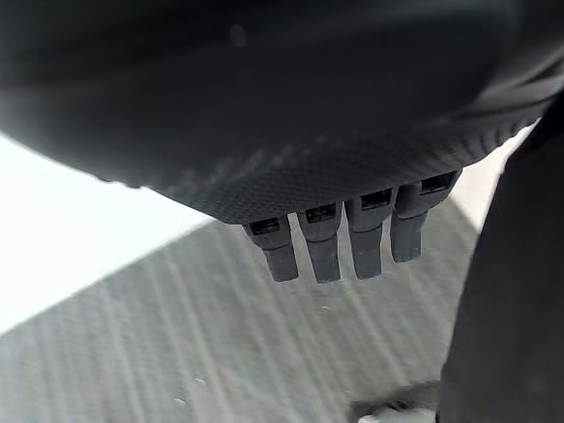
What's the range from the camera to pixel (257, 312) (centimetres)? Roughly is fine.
57 centimetres from the camera.
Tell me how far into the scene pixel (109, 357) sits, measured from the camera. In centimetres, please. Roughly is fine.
Around 60 centimetres.
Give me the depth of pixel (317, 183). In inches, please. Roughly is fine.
I'd say 3 inches.
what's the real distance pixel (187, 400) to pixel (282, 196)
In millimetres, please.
I'd say 627 millimetres.
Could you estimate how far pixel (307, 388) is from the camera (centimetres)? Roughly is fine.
52 centimetres, roughly.
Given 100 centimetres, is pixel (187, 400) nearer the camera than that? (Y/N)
Y
